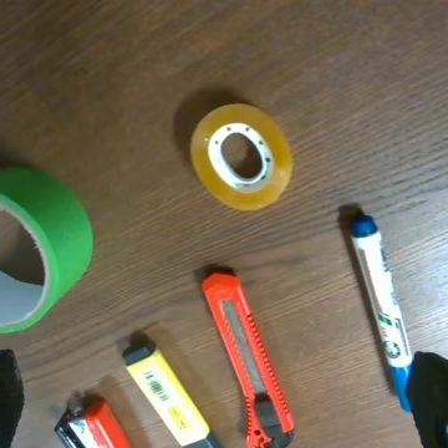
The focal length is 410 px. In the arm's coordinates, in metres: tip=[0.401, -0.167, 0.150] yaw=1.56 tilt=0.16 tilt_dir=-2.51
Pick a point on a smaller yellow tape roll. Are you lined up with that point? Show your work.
Smaller yellow tape roll: at (244, 193)
Going straight down, the gripper lands at: (242, 211)
Offset right in the picture ≈ 0.001 m
Offset up in the picture ≈ 0.010 m
Picture right, in the arm's axes = (cos(yaw), sin(yaw)) = (cos(1.56), sin(1.56)) = (0.011, 1.000)
Picture up, in the arm's axes = (-sin(yaw), cos(yaw)) = (-1.000, 0.011)
Move = offset right × picture right + offset up × picture up = 0.001 × (0.011, 1.000) + 0.010 × (-1.000, 0.011) = (-0.010, 0.001) m
Goal = tip + move = (0.401, -0.167) + (-0.010, 0.001) = (0.391, -0.166) m
Distance to move = √((-0.010)² + 0.001²) = 0.010 m
Lined up (within 0.02 m)? 0.010 < 0.02, so yes
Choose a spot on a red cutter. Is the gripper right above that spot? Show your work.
Red cutter: at (269, 418)
Going straight down, the gripper lands at: (242, 211)
Offset right in the picture ≈ 0.023 m
Offset up in the picture ≈ -0.151 m
Picture right, in the arm's axes = (cos(yaw), sin(yaw)) = (cos(1.56), sin(1.56)) = (0.011, 1.000)
Picture up, in the arm's axes = (-sin(yaw), cos(yaw)) = (-1.000, 0.011)
Move = offset right × picture right + offset up × picture up = 0.023 × (0.011, 1.000) + (-0.151) × (-1.000, 0.011) = (0.151, 0.021) m
Goal = tip + move = (0.401, -0.167) + (0.151, 0.021) = (0.552, -0.146) m
Distance to move = √(0.151² + 0.021²) = 0.152 m
Lined up (within 0.02 m)? 0.152 ≥ 0.02, so no
